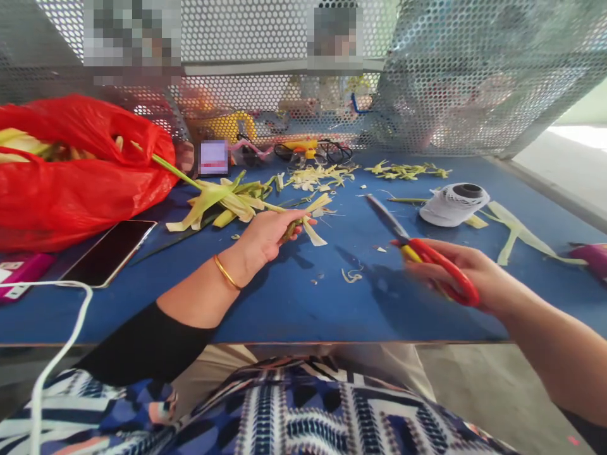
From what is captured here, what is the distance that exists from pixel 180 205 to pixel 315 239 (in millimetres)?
341

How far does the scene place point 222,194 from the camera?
1.297 ft

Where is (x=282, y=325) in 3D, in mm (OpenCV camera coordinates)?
(-28, 169, 259)

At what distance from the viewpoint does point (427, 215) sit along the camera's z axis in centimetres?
38.8

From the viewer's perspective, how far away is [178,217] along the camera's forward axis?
16.31 inches

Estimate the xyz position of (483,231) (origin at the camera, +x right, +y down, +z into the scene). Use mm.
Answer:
(329, 10, 390)

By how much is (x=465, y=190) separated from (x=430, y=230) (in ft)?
0.35

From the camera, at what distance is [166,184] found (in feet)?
1.17

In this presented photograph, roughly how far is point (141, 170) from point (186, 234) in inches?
6.77

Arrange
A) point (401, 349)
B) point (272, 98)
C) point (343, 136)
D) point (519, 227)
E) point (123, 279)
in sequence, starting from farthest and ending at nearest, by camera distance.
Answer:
point (272, 98) > point (343, 136) > point (519, 227) > point (401, 349) > point (123, 279)

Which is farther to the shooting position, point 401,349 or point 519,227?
point 519,227

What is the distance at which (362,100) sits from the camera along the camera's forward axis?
0.71 m

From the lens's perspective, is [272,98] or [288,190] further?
[272,98]

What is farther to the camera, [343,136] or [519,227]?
[343,136]

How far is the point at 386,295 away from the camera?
29.3cm

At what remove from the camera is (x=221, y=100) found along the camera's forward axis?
0.91 m

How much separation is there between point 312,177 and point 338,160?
0.14 m

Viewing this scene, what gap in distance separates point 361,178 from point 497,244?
31.1cm

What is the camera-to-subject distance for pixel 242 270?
0.767ft

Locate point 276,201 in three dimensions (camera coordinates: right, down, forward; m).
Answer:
(-0.061, -0.076, 0.442)

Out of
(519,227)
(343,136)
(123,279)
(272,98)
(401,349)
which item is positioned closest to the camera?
(123,279)

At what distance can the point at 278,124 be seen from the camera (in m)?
0.77

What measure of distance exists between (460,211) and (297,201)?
0.956 feet
